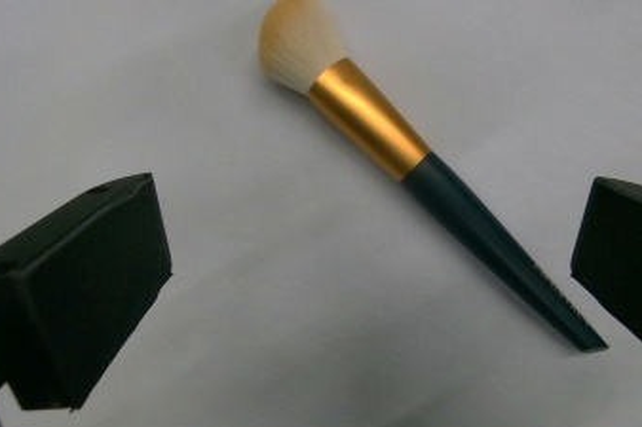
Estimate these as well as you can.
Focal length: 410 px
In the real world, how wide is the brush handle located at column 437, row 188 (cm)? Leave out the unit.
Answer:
1.3
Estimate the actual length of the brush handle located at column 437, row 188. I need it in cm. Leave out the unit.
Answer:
9.6
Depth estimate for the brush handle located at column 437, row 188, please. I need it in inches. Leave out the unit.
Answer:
5.8
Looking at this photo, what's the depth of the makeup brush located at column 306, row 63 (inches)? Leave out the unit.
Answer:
5.6
